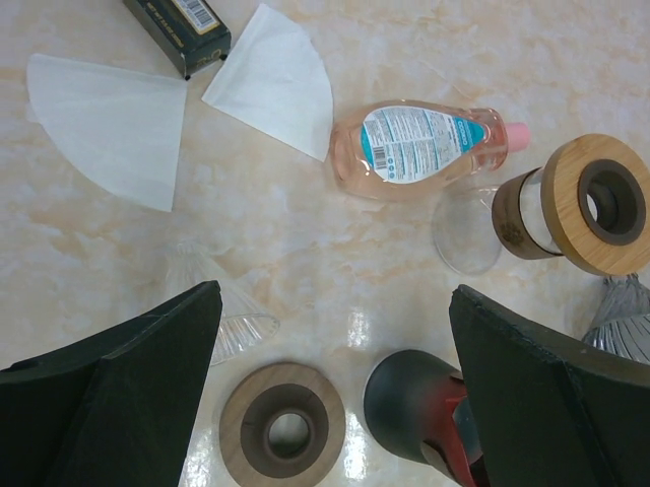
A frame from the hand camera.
Measure the width of the peach-coloured plastic bottle from the image.
8.2 cm
Compute the depth of the white paper coffee filter at pixel x=271, y=83 in camera coordinates.
35.6 cm
camera to the black box distance pls
30.3 cm
How far does the camera sit from the peach-coloured plastic bottle?
33.4 cm
How long would the peach-coloured plastic bottle be if I held it up to a ruler?
16.8 cm
